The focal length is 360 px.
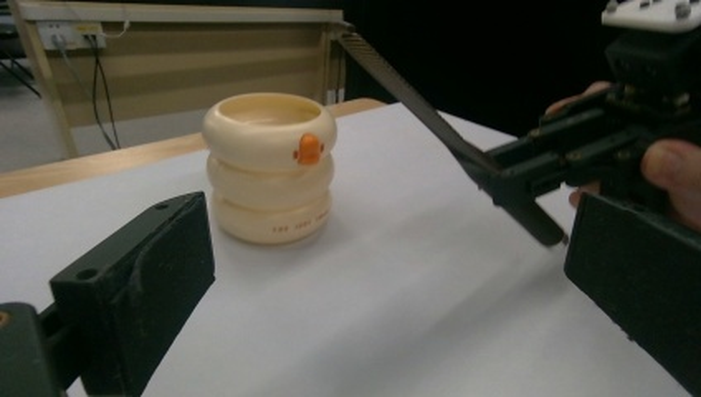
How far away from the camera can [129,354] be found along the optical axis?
6.2cm

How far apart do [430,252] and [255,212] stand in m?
0.148

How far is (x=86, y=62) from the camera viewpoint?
4.077 feet

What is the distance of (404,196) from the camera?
382 millimetres

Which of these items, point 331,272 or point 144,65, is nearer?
point 331,272

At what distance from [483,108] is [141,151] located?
1.123 metres

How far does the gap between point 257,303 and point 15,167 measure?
7.005ft

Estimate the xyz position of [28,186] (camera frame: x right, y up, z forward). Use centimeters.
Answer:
(-33.3, 1.3, 36.9)

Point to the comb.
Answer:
[405,91]

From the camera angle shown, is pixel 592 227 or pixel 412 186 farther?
pixel 412 186

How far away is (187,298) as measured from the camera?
8.1cm

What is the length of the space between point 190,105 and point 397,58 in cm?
89.7

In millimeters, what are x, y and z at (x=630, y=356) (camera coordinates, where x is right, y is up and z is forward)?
(182, -103, 231)

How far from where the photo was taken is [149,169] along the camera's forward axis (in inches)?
14.96

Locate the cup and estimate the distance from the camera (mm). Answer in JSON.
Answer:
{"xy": [270, 166], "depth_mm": 250}

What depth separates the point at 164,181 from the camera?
0.365 m

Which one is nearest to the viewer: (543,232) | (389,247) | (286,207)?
(543,232)

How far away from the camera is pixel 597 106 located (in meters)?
0.239

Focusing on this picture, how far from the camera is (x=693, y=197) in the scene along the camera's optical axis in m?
0.183
